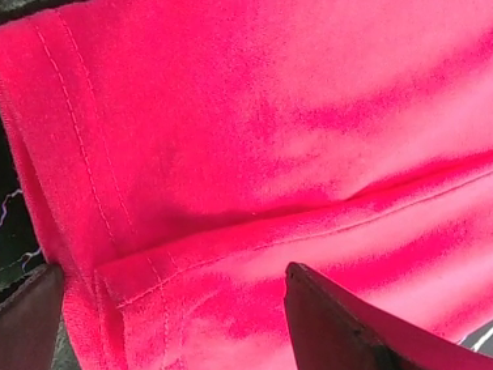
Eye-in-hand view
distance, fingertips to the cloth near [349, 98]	8.0 centimeters
